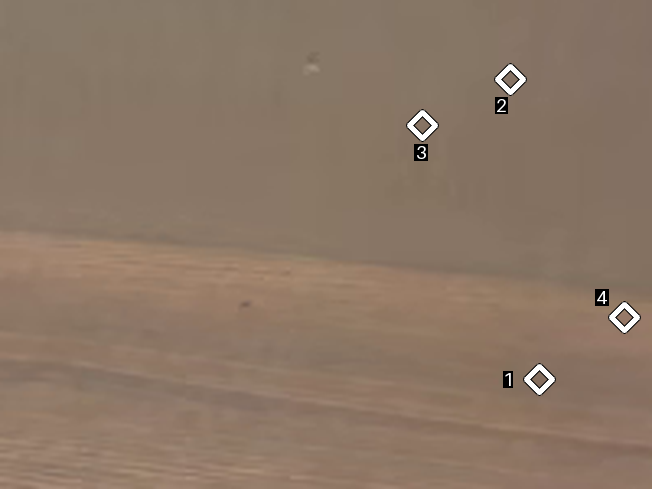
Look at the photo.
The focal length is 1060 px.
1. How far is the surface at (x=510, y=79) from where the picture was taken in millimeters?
610
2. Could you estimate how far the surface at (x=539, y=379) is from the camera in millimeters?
544
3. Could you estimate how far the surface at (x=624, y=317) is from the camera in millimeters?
626
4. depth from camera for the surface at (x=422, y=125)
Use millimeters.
617
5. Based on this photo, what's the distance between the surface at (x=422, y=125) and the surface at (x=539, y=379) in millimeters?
158
